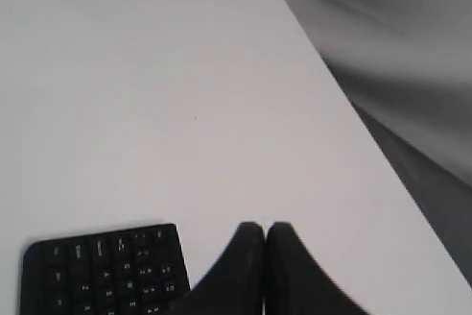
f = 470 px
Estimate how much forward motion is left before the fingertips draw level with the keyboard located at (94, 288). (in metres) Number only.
0.264
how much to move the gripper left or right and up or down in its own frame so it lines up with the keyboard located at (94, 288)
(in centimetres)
left 14.9, down 19.7
